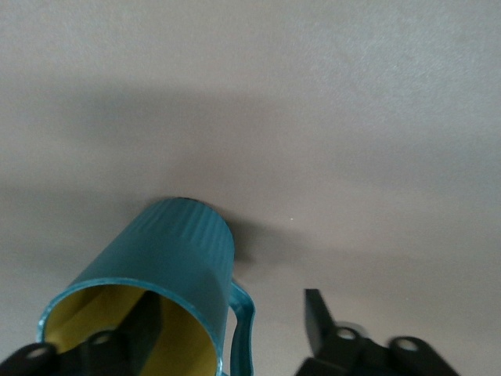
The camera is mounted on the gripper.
camera to the cup located at [180, 244] distance pls
Use inches.
=> 5.7 in
Give me the in-plane correction for aiming the gripper at the cup located at [180, 244]. Use inches.
=> 0.9 in to the left; 1.4 in up
